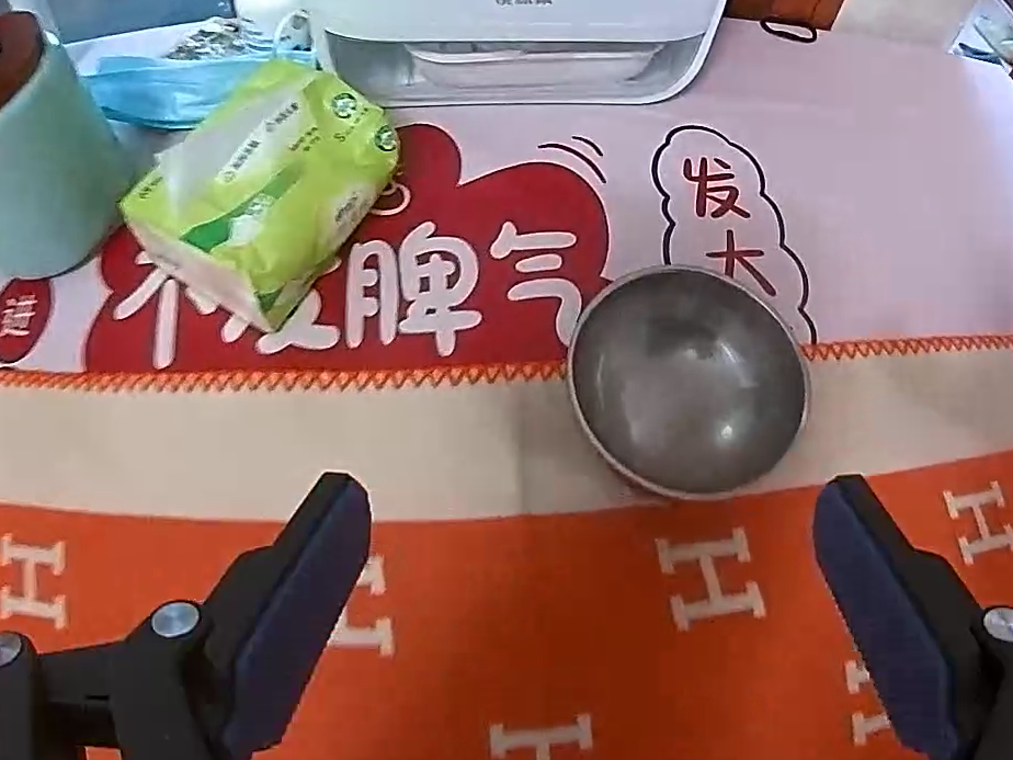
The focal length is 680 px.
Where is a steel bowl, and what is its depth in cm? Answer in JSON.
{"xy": [689, 382], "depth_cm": 31.4}
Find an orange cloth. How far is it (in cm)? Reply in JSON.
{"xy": [546, 661], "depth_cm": 27.0}
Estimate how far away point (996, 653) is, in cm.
6.6
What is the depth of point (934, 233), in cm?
43.8
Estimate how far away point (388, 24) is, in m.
0.340
